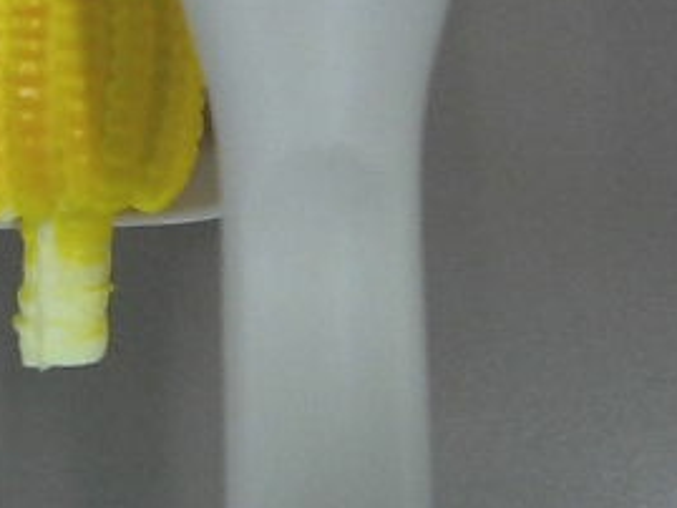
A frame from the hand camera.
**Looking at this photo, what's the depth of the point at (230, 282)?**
It's roughly 13.6 centimeters from the lens.

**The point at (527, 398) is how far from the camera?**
It's about 29.0 centimeters away.

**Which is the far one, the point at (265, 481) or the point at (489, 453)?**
The more distant is the point at (489, 453).

